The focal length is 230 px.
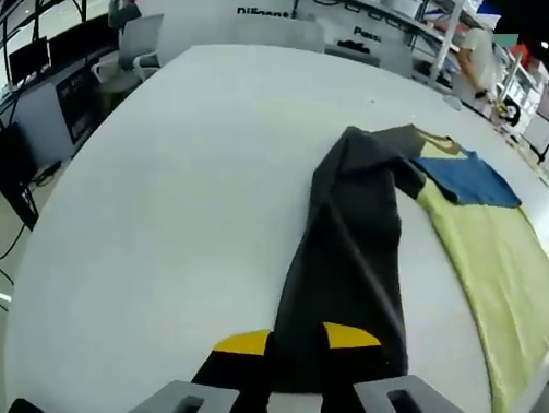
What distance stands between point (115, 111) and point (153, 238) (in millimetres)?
288

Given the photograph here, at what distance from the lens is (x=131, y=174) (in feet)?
0.639

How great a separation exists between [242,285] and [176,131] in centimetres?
20.4

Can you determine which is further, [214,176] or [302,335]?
[214,176]

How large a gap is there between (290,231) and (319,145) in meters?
0.130

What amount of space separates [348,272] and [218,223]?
0.321 ft

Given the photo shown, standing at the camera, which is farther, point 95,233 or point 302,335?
point 95,233

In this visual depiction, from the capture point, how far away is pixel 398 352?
106 millimetres

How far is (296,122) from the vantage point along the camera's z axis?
0.290 metres

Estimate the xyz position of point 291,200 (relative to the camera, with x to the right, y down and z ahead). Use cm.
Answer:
(1.4, -0.5, 19.2)

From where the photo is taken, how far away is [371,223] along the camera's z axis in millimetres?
167

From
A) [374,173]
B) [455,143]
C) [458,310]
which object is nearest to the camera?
[458,310]

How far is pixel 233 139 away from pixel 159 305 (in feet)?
0.606

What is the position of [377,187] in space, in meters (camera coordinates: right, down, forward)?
(0.095, -0.019, 0.201)

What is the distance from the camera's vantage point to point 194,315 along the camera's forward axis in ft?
0.395

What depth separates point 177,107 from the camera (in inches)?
11.68

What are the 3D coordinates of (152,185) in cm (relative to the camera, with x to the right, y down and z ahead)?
(-11.0, -2.1, 18.7)

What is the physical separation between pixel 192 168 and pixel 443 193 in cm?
28.3

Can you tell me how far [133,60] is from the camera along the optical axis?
133.7cm

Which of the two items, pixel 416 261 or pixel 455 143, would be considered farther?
pixel 455 143

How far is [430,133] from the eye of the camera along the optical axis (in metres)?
0.369

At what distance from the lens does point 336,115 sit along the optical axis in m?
0.332

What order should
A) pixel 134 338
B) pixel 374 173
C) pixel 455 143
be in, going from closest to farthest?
pixel 134 338 → pixel 374 173 → pixel 455 143
